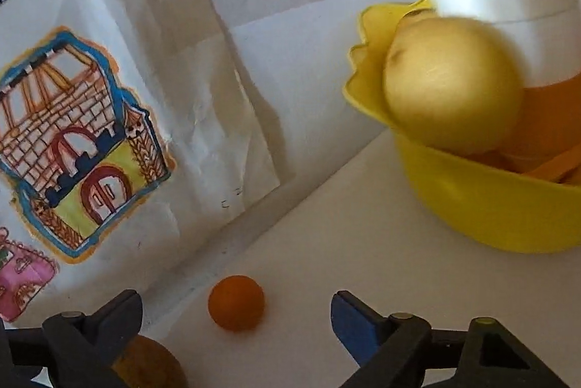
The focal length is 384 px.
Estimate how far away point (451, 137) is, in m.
0.119
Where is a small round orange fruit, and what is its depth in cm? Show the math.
Location: (235, 303)
Opposite edges: (207, 304), (266, 304)
Size in the image = 266 - 207 = 59 px
Actual size ≈ 3.4 cm
Depth = focal length · actual size / size in the image = 384 · 3.4 / 59 = 22.1 cm
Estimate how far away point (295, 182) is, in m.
0.264
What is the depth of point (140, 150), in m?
0.188
